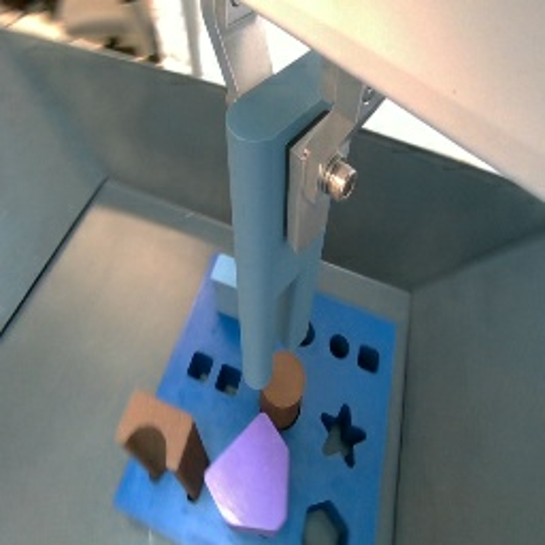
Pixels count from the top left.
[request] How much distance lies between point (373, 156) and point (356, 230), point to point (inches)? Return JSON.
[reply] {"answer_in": 3.2}
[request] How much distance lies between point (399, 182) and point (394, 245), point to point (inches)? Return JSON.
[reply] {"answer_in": 2.8}
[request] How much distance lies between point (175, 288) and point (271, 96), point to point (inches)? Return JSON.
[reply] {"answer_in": 14.2}
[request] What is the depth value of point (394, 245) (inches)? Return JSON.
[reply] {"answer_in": 17.2}
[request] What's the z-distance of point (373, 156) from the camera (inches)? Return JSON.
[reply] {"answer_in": 15.3}
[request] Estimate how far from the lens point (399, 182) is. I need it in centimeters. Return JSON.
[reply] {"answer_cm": 39.3}
